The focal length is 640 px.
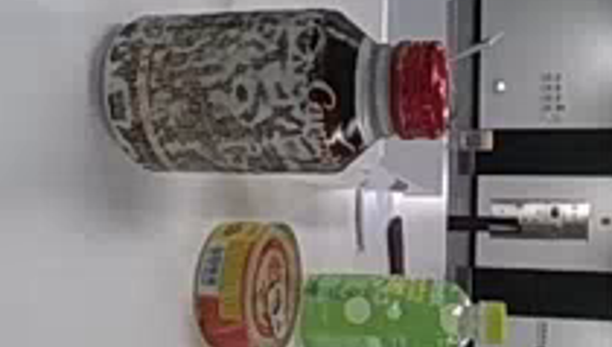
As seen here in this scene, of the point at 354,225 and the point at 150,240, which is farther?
the point at 354,225

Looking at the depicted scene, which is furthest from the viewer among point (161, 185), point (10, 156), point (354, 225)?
point (354, 225)

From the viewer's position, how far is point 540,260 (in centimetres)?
1064.9

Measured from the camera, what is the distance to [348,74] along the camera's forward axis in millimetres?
381

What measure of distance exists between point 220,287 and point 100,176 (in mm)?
156

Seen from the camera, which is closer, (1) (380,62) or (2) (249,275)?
(1) (380,62)

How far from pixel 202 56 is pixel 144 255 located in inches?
6.59

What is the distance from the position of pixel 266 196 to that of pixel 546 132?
10971 mm

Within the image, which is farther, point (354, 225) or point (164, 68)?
point (354, 225)

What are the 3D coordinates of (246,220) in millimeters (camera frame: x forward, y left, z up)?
(655, 59, -48)

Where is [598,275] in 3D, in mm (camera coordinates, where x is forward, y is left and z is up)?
(10289, -5038, -1752)

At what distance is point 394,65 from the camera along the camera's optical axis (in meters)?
0.382

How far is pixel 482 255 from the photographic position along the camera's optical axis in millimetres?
10996

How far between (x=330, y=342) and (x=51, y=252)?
401 millimetres

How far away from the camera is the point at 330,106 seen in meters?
0.380

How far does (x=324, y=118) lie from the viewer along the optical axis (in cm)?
38.1

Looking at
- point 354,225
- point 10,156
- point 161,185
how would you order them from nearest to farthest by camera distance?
point 10,156 → point 161,185 → point 354,225

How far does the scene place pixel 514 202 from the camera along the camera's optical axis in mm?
10884

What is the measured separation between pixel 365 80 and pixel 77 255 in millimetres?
215

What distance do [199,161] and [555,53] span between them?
37.797ft

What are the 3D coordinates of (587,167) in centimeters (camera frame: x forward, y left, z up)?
(1049.2, -487.9, 11.1)

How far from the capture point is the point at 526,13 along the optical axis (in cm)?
1108.4

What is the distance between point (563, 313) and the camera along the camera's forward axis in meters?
10.431
